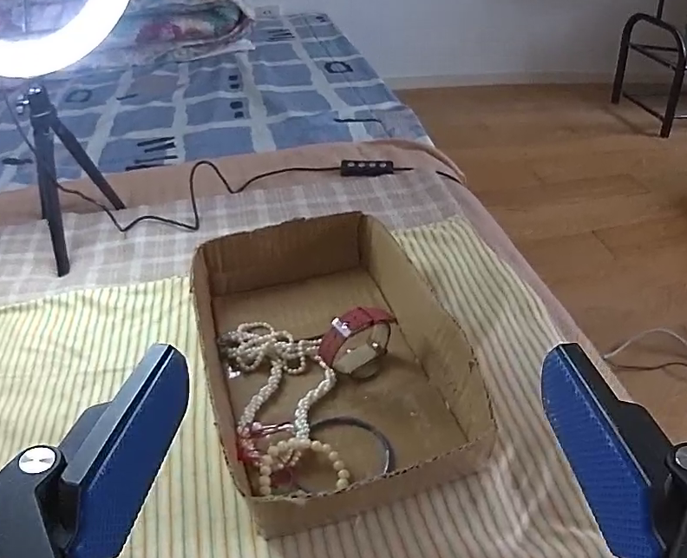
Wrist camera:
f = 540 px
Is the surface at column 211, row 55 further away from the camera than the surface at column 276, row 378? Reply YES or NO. YES
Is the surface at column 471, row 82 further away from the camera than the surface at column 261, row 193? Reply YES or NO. YES
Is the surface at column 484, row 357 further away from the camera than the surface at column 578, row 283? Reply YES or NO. NO
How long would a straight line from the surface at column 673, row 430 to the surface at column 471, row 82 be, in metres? 1.533 metres
